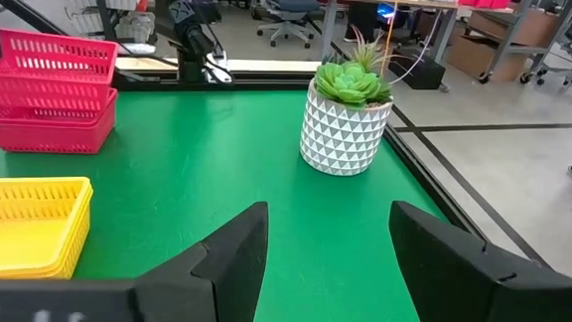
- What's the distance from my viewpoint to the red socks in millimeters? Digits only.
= not visible
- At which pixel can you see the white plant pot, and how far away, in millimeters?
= (347,112), 438 millimetres
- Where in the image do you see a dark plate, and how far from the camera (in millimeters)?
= not in this picture
